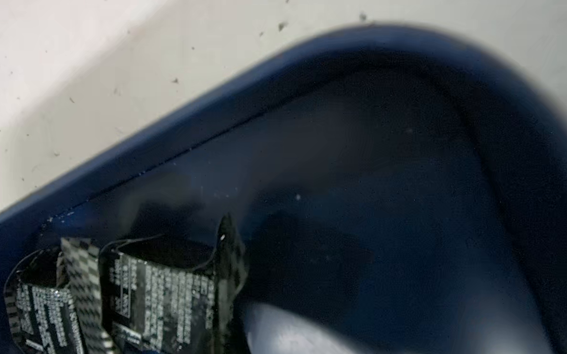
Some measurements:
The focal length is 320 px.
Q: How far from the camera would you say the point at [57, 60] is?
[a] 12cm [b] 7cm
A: [a] 12cm
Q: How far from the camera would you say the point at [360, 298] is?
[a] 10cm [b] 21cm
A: [a] 10cm
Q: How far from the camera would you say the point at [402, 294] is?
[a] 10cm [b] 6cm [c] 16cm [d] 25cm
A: [a] 10cm
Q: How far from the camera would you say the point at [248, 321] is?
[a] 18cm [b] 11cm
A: [b] 11cm
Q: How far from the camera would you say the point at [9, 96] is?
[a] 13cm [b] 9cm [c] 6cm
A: [a] 13cm
